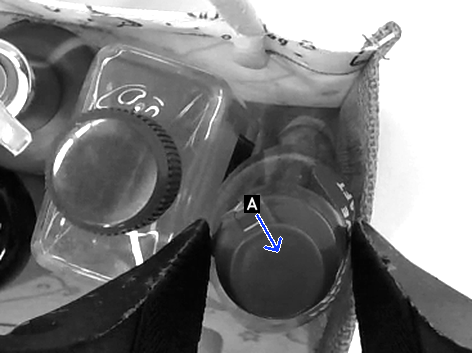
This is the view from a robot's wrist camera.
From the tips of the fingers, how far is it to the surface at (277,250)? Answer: Distance is 32 mm.
